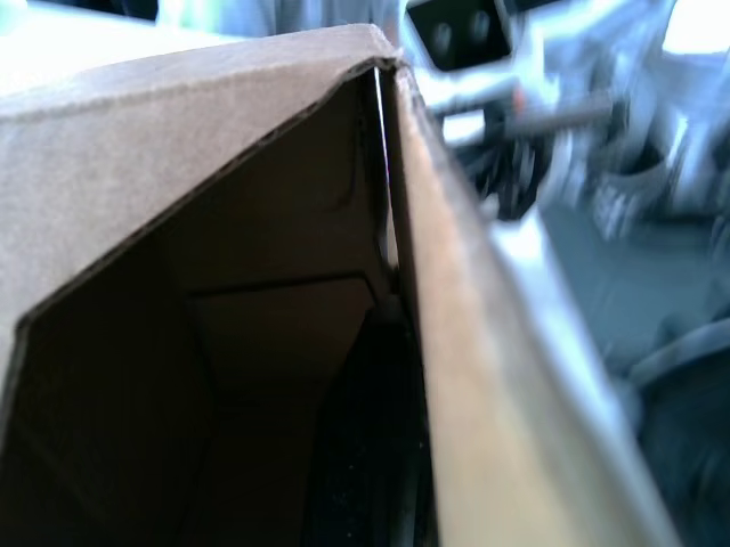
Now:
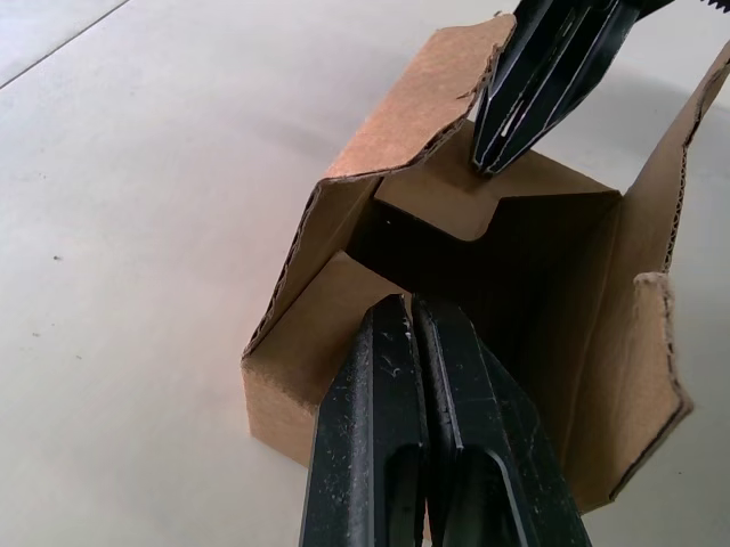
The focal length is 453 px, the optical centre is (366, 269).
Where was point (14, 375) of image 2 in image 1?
out of view
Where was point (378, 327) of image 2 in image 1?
on the gripper
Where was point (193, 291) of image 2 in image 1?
out of view
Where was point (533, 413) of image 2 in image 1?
on the gripper
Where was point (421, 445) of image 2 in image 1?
on the gripper
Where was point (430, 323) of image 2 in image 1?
on the gripper
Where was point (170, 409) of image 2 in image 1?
out of view
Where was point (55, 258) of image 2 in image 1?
out of view
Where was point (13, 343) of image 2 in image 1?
out of view
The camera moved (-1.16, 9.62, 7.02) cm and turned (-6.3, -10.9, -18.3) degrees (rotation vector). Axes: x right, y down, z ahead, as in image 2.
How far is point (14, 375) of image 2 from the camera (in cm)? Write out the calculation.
Match in image 1: out of view, so can't triangulate
Depth: about 12.6 cm
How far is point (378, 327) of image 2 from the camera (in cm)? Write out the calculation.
Match in image 1: it moves with the camera, so can't triangulate
Depth: about 7.7 cm
